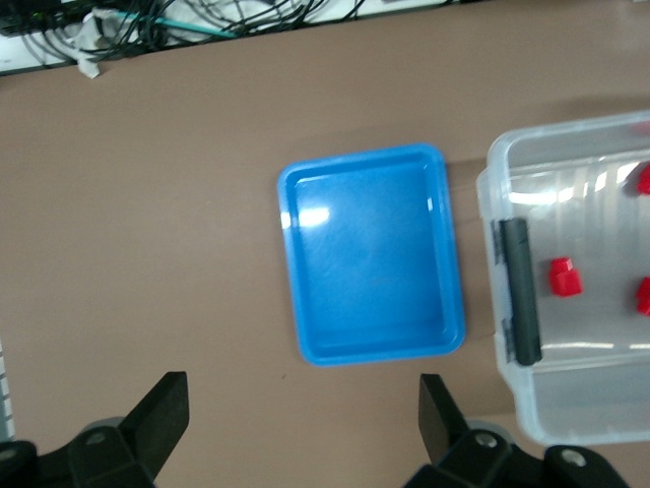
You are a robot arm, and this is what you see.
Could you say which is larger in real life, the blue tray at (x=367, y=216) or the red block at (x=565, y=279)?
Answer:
The blue tray
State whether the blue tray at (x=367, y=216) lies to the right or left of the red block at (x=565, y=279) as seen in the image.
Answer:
Left
